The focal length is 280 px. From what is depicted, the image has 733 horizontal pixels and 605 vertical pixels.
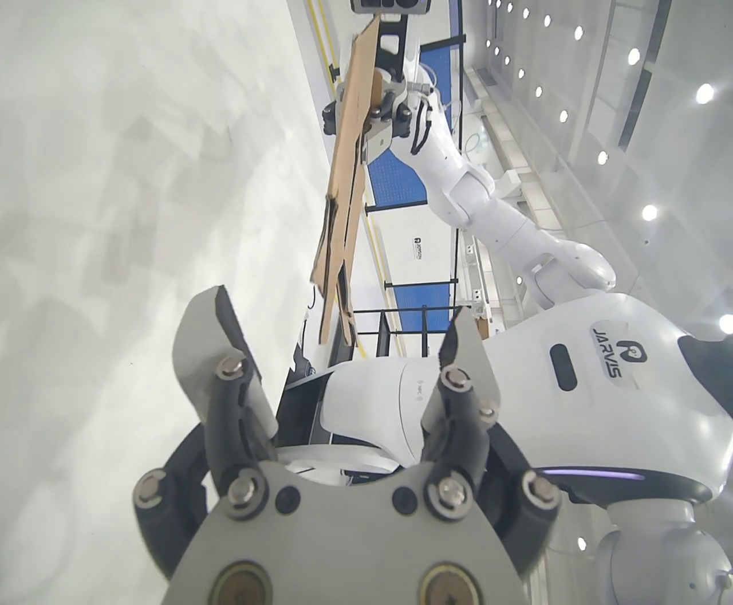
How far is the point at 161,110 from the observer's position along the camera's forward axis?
227 millimetres

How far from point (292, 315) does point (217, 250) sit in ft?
0.63

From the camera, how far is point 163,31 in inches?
8.73

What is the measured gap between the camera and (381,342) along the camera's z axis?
223.5 cm

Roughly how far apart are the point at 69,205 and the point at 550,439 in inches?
21.05

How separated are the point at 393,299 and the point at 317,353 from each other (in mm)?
2354

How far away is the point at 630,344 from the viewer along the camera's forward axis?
325 millimetres

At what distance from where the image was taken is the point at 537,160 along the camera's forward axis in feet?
16.29

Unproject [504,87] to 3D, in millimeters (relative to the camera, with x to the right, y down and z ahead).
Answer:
(3157, -4509, 5315)

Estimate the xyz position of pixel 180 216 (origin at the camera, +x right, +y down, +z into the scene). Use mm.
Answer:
(-158, -85, 250)

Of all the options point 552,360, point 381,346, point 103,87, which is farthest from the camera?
point 381,346

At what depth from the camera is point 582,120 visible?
153.55 inches

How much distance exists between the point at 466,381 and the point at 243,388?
0.226 feet

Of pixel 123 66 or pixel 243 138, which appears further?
pixel 243 138

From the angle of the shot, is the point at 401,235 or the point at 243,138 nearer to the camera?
the point at 243,138

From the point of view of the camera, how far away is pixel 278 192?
0.43 meters

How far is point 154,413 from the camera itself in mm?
217

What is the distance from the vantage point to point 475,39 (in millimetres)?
5000

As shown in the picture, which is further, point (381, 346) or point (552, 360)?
point (381, 346)

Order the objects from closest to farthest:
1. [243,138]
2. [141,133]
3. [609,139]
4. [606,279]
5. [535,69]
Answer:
1. [141,133]
2. [243,138]
3. [606,279]
4. [609,139]
5. [535,69]

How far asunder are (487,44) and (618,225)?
441.5 centimetres

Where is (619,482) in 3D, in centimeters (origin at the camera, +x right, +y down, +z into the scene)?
(32.4, 21.0, 29.8)

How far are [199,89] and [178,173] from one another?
0.339 ft
